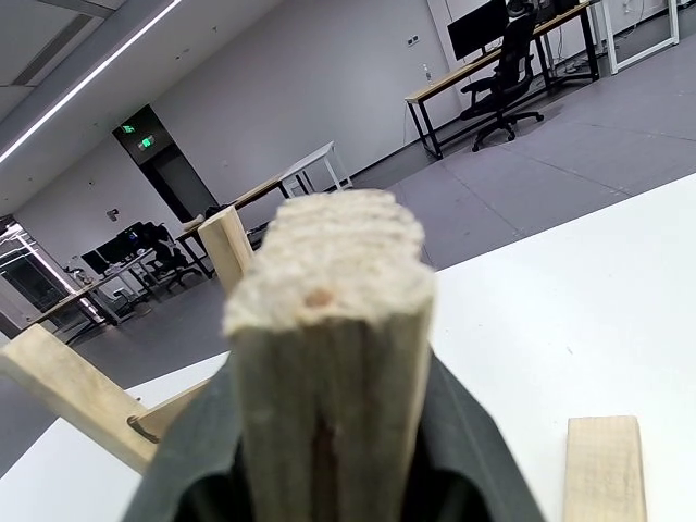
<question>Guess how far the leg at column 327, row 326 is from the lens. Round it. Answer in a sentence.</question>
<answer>I'd estimate 5 centimetres.</answer>
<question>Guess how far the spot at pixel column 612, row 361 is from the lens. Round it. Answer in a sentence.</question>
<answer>I'd estimate 25 centimetres.</answer>
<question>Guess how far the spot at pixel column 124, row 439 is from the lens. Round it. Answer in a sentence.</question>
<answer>I'd estimate 23 centimetres.</answer>
